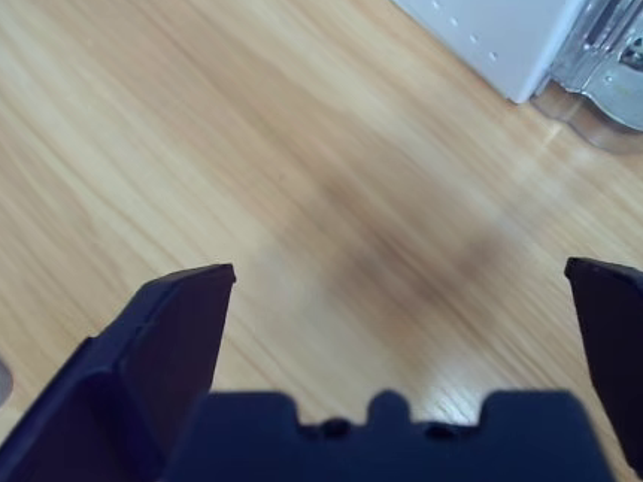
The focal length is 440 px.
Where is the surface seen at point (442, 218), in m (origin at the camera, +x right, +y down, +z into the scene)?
(0.058, -0.011, 0.211)

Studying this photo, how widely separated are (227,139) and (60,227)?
94 millimetres

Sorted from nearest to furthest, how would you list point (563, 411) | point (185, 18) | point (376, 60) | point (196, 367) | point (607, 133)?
point (563, 411), point (196, 367), point (607, 133), point (376, 60), point (185, 18)

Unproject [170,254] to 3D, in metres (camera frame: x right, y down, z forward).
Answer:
(-0.073, 0.007, 0.230)

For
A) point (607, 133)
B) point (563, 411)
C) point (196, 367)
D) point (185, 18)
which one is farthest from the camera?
point (185, 18)

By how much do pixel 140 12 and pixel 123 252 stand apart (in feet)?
0.415

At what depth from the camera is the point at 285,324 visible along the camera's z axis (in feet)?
0.702

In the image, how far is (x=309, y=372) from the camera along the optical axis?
20.8 centimetres

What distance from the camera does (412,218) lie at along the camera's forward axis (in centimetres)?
21.3

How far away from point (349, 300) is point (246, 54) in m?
0.136

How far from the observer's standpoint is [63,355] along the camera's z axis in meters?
0.229

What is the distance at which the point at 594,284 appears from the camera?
97 millimetres

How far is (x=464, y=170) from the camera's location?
213mm

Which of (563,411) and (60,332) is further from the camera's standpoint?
(60,332)

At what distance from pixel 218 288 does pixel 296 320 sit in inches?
3.95

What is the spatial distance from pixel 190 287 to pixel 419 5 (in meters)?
0.186

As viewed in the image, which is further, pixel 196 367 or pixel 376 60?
pixel 376 60

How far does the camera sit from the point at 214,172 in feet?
0.770

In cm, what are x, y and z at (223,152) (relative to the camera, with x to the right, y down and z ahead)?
(-4.8, -4.3, 23.6)

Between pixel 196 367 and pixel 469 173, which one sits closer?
pixel 196 367

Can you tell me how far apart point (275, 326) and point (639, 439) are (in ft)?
0.532

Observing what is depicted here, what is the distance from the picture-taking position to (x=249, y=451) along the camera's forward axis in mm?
50

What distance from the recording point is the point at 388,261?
211mm
